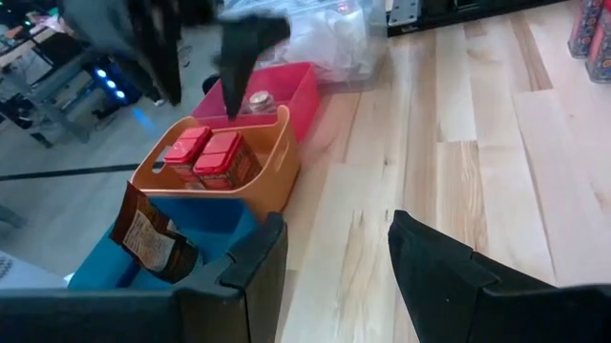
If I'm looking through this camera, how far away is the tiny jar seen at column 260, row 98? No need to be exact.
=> 479 mm
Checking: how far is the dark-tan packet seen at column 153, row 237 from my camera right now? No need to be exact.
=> 319 mm
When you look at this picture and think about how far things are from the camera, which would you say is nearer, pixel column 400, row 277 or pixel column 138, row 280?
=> pixel column 400, row 277
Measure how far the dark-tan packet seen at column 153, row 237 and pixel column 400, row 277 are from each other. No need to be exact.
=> 296 mm
